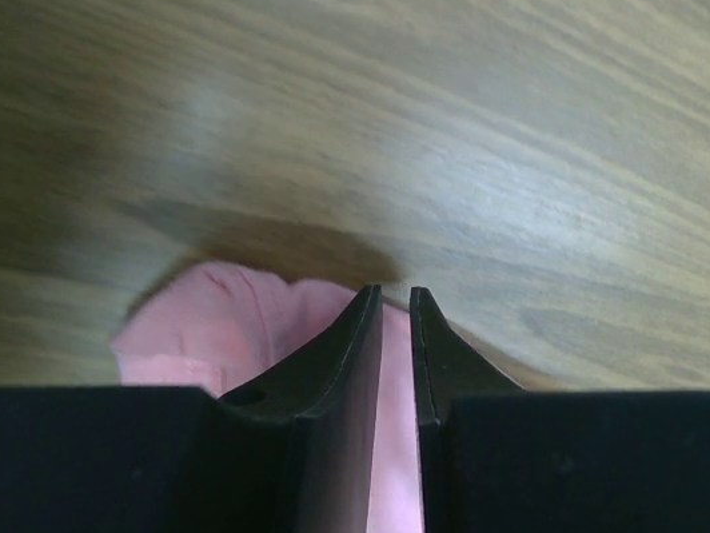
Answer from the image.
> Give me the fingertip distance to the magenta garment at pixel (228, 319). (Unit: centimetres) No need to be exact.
5 cm
